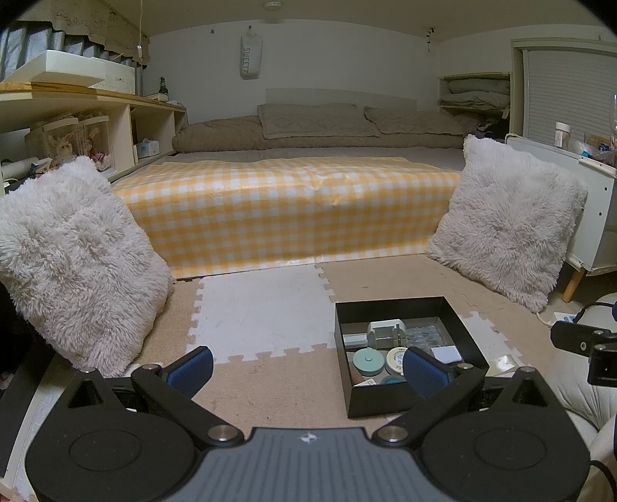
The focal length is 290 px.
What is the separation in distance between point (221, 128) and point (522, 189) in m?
1.576

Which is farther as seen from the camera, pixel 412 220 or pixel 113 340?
pixel 412 220

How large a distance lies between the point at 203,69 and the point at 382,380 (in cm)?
208.4

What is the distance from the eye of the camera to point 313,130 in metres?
1.555

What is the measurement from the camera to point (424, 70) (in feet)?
5.615

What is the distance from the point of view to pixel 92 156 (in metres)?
0.698

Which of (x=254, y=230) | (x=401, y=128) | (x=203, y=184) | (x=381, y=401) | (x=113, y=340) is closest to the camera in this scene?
(x=381, y=401)

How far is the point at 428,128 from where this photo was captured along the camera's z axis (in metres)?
1.686

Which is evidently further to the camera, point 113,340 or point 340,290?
point 340,290

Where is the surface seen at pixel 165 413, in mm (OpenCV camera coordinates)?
(-40, 37, 67)

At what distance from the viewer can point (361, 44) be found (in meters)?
1.562

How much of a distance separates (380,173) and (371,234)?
156 mm

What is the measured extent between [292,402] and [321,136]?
1.557m

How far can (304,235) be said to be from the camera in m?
0.679

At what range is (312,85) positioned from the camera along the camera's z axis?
5.579 ft

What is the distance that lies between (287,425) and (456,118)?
240.7 centimetres

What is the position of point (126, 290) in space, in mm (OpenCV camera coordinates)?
(-314, 17, 430)

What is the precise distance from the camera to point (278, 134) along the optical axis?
4.972 feet

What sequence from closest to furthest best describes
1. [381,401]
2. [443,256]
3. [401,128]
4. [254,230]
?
[381,401]
[254,230]
[443,256]
[401,128]

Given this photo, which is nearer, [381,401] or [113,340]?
[381,401]

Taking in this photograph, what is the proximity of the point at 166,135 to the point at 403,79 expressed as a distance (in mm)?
1759

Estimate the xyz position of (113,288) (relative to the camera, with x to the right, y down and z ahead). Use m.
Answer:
(-0.326, 0.013, 0.404)

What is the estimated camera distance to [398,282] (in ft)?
2.115
